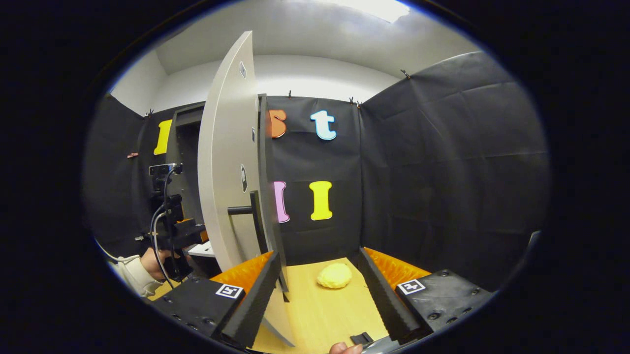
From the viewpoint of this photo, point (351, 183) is 111.9 cm away.
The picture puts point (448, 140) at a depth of 48.1 cm.
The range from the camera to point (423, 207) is 62.9 cm.
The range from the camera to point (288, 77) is 103.5 cm.
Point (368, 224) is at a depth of 103.2 cm.
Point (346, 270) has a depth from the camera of 61.1 cm.
